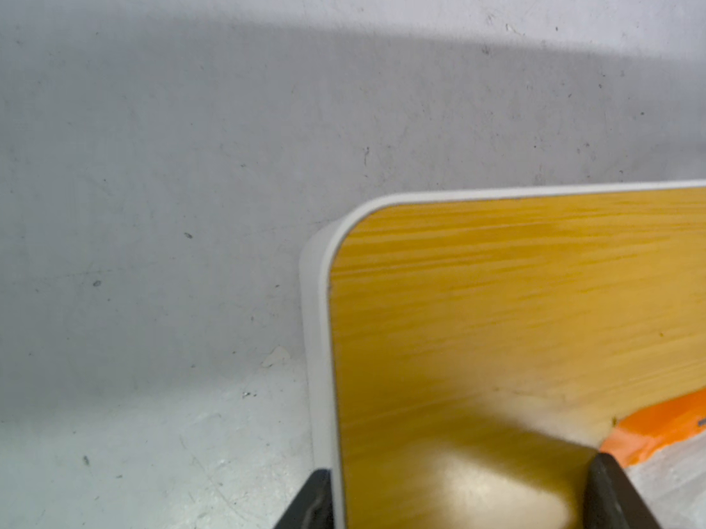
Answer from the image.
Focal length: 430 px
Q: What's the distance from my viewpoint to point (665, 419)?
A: It's about 0.085 m away.
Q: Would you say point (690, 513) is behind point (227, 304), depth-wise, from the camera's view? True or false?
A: false
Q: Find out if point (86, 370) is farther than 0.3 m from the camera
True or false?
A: false
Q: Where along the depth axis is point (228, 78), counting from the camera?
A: Its depth is about 0.151 m.
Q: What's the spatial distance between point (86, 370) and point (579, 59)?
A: My estimate is 0.224 m.
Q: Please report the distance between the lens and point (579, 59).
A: Around 0.185 m.
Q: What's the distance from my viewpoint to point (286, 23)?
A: About 0.154 m.
